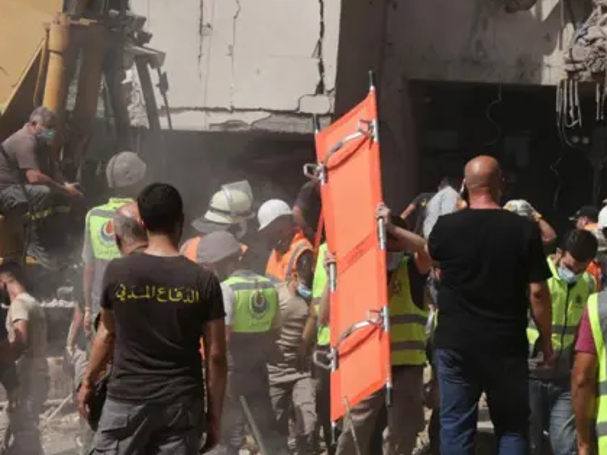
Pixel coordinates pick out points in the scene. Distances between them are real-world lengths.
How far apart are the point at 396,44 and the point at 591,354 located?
74.8ft

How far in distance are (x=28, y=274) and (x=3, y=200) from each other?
0.92 metres

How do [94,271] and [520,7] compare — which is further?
[520,7]

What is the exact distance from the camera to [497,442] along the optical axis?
1573 cm

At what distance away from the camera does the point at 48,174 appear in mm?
23953

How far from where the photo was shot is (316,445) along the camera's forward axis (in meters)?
19.4

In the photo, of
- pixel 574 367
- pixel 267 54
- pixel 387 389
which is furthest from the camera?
pixel 267 54

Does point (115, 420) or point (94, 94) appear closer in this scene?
point (115, 420)

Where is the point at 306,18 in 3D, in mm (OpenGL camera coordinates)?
(31, 2290, -32011)

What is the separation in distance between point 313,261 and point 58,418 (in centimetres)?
378

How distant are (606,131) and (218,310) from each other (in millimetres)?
23172

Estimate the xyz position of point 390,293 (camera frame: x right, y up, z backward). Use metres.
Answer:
(0.52, -0.39, -17.49)

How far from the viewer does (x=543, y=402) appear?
19322 millimetres

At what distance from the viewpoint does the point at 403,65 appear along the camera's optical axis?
3458 centimetres

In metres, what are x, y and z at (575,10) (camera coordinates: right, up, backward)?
(3.11, 2.47, -33.46)

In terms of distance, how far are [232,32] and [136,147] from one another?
2804mm

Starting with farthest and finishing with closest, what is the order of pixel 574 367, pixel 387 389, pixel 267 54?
pixel 267 54, pixel 387 389, pixel 574 367

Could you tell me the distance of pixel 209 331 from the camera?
13.0m

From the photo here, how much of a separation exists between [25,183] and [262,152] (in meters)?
9.84

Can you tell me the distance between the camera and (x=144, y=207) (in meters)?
13.0

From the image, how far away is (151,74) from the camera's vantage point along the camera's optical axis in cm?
3290

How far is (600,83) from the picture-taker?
3299cm

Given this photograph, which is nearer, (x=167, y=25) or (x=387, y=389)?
(x=387, y=389)
